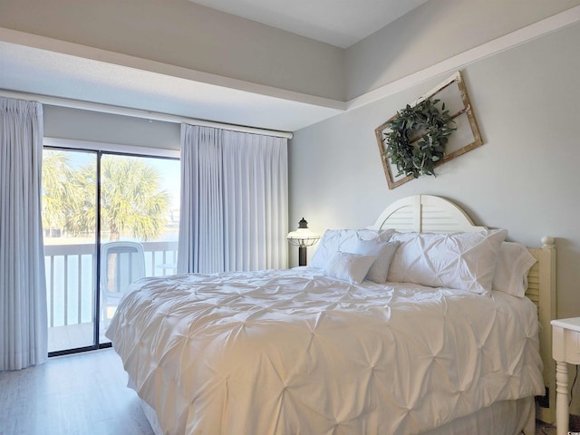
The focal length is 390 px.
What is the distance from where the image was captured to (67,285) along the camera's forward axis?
13.1ft

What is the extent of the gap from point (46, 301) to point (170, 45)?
8.25ft

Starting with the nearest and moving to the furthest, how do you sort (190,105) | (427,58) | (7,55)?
(7,55), (427,58), (190,105)

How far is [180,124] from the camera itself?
422cm

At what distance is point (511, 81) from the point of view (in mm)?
2582

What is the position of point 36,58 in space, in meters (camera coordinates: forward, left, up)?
(2.69, 1.75, 1.10)

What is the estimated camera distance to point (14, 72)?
116 inches

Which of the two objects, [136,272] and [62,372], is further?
[136,272]

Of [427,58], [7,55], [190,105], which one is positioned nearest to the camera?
[7,55]

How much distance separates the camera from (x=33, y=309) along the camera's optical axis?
11.1 feet

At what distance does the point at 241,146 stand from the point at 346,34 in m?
1.66

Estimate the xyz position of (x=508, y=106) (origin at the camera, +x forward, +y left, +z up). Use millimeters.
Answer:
(2604, -1462, 742)

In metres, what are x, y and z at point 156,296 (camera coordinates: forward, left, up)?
(2.29, 0.79, -0.47)

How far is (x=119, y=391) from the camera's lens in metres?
2.84

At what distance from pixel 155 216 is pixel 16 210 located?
128cm

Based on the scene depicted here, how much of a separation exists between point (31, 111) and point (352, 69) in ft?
9.85

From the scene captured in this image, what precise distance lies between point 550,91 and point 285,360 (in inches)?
89.7

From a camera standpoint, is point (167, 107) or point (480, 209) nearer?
point (480, 209)

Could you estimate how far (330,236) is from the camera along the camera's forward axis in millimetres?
3605

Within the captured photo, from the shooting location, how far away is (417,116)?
10.2 ft

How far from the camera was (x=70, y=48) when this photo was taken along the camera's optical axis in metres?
2.63

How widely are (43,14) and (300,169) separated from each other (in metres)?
2.92
